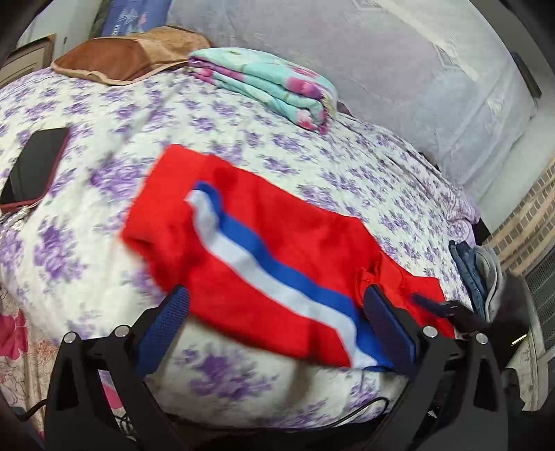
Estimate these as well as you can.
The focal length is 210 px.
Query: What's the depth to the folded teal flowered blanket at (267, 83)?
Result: 45.8 centimetres
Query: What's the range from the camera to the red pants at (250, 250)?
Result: 15.9 centimetres
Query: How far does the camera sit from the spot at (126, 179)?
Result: 16.1 centimetres
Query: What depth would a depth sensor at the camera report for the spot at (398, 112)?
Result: 72.6 centimetres
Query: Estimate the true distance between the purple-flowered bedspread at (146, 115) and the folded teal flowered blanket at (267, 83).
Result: 34.4 centimetres
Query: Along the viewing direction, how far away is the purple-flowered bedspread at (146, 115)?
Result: 23.9 centimetres
